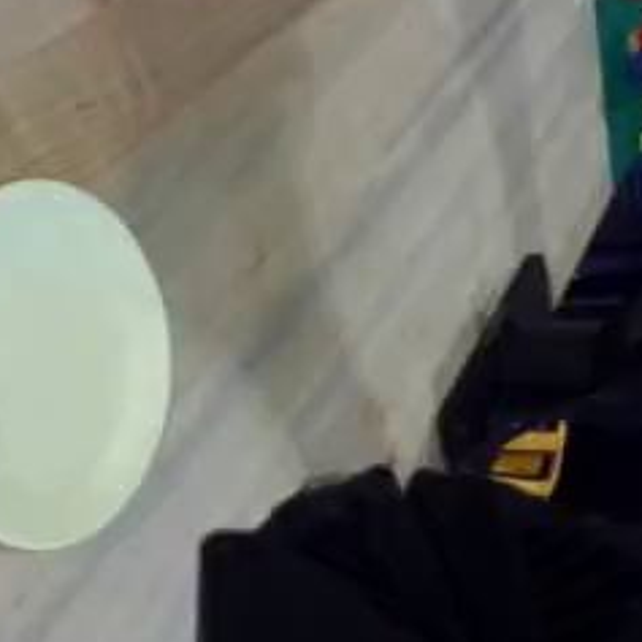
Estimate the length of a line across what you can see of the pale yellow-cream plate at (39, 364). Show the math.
Actual size ≈ 11.5 cm
Edges: (36, 180), (36, 551)
Size in the image = 551 − 180 = 371 px
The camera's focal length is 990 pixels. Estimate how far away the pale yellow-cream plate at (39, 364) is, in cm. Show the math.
Depth = focal length × actual size / size in the image = 990 × 11.5 / 371 = 30.7 cm
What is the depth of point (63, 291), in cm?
31.7
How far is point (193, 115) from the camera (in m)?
0.377
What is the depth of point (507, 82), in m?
0.650
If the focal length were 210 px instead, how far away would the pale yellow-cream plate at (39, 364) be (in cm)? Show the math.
Depth = focal length × actual size / size in the image = 210 × 11.5 / 371 = 6.5 cm
